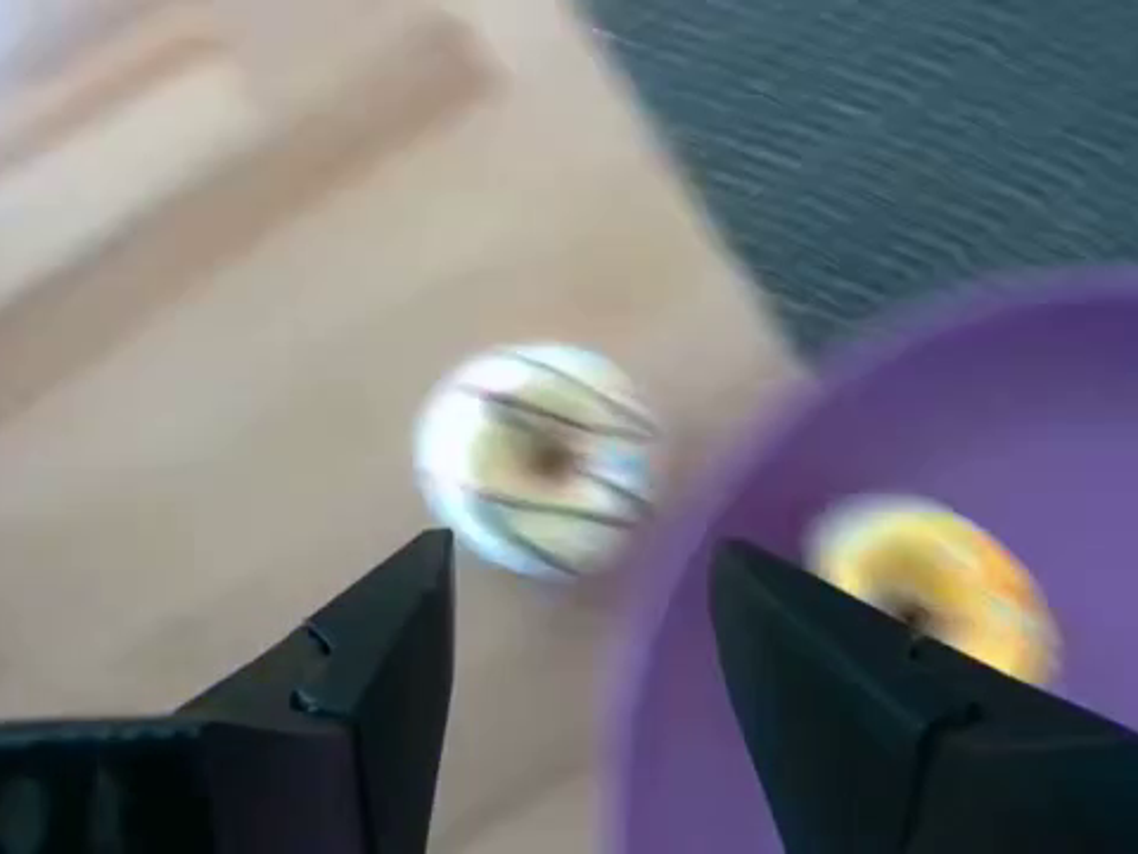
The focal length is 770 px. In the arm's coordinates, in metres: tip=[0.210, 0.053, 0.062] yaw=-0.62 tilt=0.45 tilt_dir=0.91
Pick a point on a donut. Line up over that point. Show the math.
Donut: pixel (534, 425)
Where the gripper would land: (564, 548)
Gap right in the picture ≈ -0.008 m
Gap up in the picture ≈ 0.028 m
Picture right, in the arm's axes = (cos(yaw), sin(yaw)) = (cos(-0.62), sin(-0.62)) = (0.814, -0.581)
Picture up, in the arm's axes = (-sin(yaw), cos(yaw)) = (0.581, 0.814)
Move = gap right × picture right + gap up × picture up = -0.008 × (0.814, -0.581) + 0.028 × (0.581, 0.814) = (0.010, 0.027) m
Target = tip + move = (0.210, 0.053) + (0.010, 0.027) = (0.220, 0.080) m
Distance to move = √(0.010² + 0.027²) = 0.029 m
Lined up already (within 0.02 m)? 0.029 ≥ 0.02, so no
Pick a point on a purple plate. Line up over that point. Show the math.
Purple plate: pixel (1068, 411)
Where the gripper would land: (564, 548)
Gap right in the picture ≈ 0.111 m
Gap up in the picture ≈ 0.030 m
Picture right, in the arm's axes = (cos(yaw), sin(yaw)) = (cos(-0.62), sin(-0.62)) = (0.814, -0.581)
Picture up, in the arm's axes = (-sin(yaw), cos(yaw)) = (0.581, 0.814)
Move = gap right × picture right + gap up × picture up = 0.111 × (0.814, -0.581) + 0.030 × (0.581, 0.814) = (0.108, -0.040) m
Target = tip + move = (0.210, 0.053) + (0.108, -0.040) = (0.318, 0.013) m
Distance to move = √(0.108² + (-0.040)²) = 0.115 m
Lined up already (within 0.02 m)? 0.115 ≥ 0.02, so no
